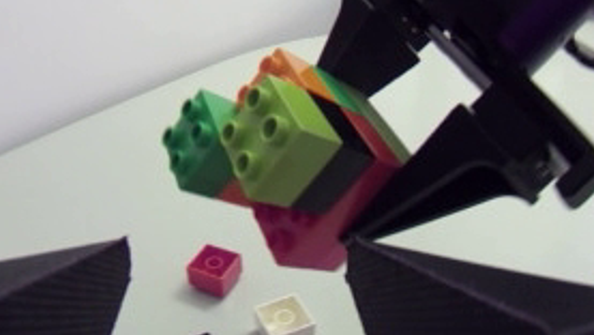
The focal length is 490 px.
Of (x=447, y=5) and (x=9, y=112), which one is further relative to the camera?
(x=9, y=112)

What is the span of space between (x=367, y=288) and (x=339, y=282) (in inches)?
10.55

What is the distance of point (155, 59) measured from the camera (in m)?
0.71

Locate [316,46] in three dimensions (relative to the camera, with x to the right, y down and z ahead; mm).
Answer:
(37, -217, 861)

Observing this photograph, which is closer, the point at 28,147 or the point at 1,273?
the point at 1,273

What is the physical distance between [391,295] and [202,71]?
70.0 cm

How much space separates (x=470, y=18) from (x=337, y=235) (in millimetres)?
100

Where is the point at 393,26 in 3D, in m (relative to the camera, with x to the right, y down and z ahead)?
(0.046, -0.065, 0.220)

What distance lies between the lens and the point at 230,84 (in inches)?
28.03

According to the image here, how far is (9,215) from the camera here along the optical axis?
0.43m

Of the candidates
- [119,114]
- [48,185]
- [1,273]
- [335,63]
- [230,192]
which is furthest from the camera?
[119,114]

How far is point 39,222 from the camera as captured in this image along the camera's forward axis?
1.409 ft

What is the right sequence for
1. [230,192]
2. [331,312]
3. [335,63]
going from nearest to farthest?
[230,192] → [335,63] → [331,312]

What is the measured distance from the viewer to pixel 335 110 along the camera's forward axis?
0.19m

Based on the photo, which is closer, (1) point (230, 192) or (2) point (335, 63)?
(1) point (230, 192)

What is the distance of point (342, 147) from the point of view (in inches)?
6.36

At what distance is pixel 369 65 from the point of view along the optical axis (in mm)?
231

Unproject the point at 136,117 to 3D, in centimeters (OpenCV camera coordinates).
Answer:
(-21.4, -6.6, 62.2)

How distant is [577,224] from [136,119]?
54.1cm

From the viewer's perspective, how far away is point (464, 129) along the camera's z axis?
0.16 metres

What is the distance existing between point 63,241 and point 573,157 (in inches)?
16.05

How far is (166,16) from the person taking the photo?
2.308 ft

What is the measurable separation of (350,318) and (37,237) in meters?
0.29
